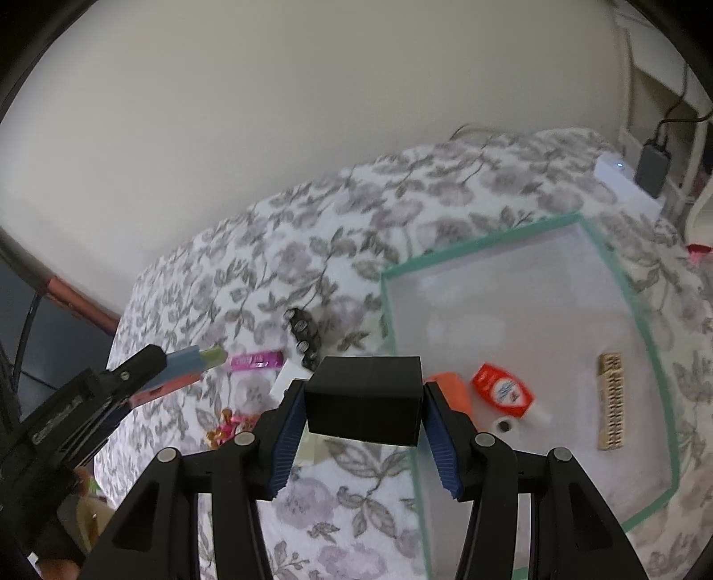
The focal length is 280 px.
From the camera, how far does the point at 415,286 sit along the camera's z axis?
270 millimetres

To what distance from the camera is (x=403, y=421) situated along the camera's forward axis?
103 mm

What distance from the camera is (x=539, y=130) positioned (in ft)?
1.042

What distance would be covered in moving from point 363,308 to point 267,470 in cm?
22.8

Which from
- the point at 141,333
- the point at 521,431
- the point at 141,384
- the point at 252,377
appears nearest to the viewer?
the point at 141,384

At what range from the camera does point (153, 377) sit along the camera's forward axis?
13.0 cm

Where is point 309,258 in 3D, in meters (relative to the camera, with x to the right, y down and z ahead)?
(-0.067, -0.073, 0.349)

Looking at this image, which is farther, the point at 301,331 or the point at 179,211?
the point at 179,211

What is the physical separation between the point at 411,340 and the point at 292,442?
176 mm

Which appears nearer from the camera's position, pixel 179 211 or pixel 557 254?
pixel 557 254

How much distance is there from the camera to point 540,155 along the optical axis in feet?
0.935

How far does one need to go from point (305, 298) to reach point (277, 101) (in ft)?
1.100

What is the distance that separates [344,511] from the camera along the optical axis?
0.200 m

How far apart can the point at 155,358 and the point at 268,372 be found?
0.560ft

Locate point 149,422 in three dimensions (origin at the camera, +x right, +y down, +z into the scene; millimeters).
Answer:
(-379, 192, 354)

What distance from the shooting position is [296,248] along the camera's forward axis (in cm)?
37.3

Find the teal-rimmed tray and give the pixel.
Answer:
(624, 286)

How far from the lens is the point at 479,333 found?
22.6 centimetres
